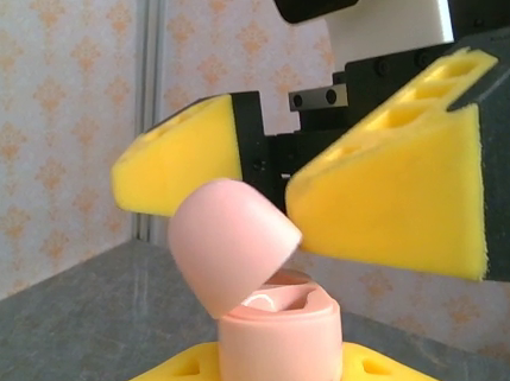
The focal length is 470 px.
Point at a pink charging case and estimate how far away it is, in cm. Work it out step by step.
Pixel: (231, 241)
Edges: (219, 334), (331, 299)
Apparent size = sqrt((331 - 219)^2 + (334 - 299)^2) = 117 px
True size ≈ 1.8 cm
Depth = focal length * true size / apparent size = 470 * 1.8 / 117 = 7.2 cm
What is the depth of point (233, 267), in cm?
7.0
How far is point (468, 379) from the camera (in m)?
0.636
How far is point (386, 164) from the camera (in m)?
0.087
